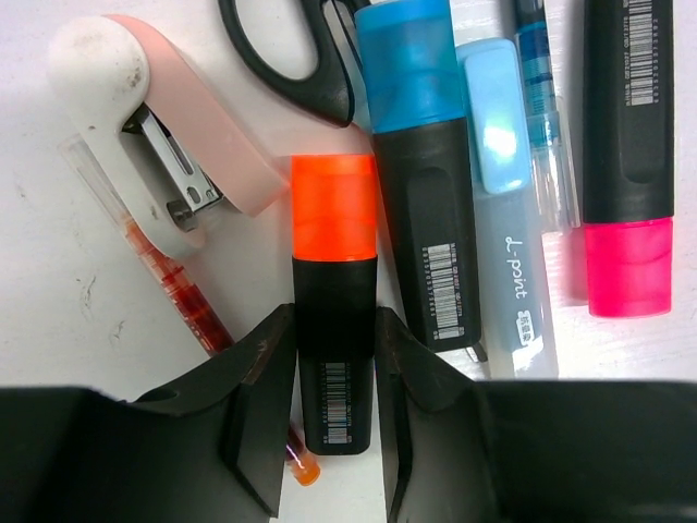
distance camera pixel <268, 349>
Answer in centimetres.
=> 10.1 centimetres.
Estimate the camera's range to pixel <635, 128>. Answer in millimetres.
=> 127 millimetres.
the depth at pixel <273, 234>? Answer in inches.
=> 5.7 inches.
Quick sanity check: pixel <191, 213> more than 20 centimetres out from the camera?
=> No.
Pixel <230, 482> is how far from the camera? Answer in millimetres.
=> 68 millimetres.
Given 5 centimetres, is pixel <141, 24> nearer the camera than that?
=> No.
